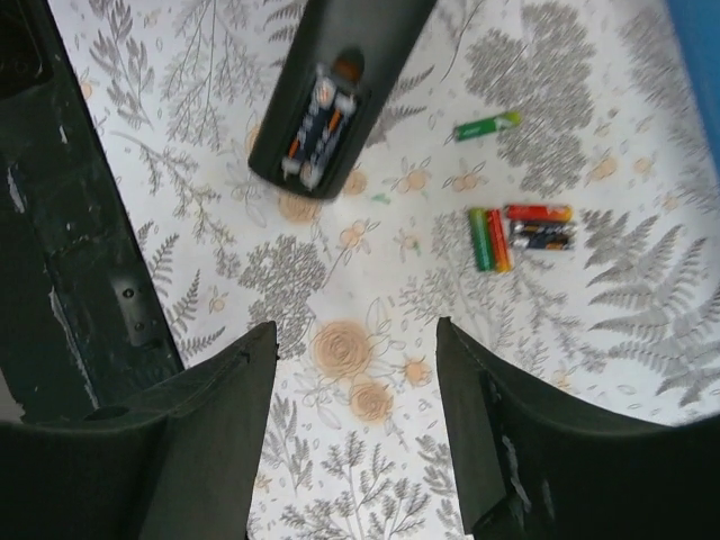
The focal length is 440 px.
Where along the depth axis is point column 297, row 210, counting from the camera? No need to be exact. around 304 millimeters
Ranking point column 473, row 471 and point column 189, row 144 by distance from the camera, which comes out farther? point column 189, row 144
What is the Euclidean distance between point column 639, row 138 and point column 297, row 210? No need to be exact. around 240 millimeters
Please tell me the depth of point column 639, row 138 as seen from the camera. No need to be exact. around 301 millimeters
camera to point column 491, row 258 distance pls
No need to be exact. around 297 millimeters
